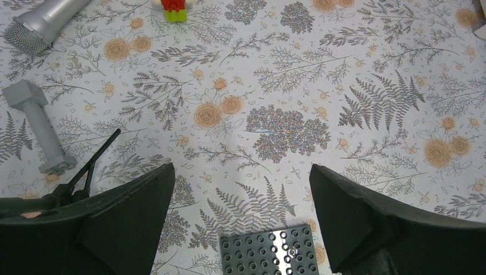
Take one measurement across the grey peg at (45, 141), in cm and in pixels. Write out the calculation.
Physical span: about 14.0 cm
Edges: (17, 82), (61, 173)
Apparent span = sqrt((61 - 17)^2 + (173 - 82)^2) = 101 px
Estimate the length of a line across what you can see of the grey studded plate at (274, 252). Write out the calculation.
Physical span: about 12.7 cm
Edges: (222, 262), (314, 249)
Apparent span = sqrt((314 - 222)^2 + (262 - 249)^2) = 93 px
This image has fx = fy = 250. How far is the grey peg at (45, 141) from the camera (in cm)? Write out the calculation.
Depth = focal length * physical span / apparent span = 250 * 14.0 / 101 = 34.7 cm
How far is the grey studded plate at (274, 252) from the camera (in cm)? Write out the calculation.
Depth = focal length * physical span / apparent span = 250 * 12.7 / 93 = 34.1 cm
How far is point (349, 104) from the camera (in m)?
0.394
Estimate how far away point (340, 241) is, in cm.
10.2
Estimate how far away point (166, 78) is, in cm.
38.5
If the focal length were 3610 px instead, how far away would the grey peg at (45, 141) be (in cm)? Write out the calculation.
Depth = focal length * physical span / apparent span = 3610 * 14.0 / 101 = 500.4 cm
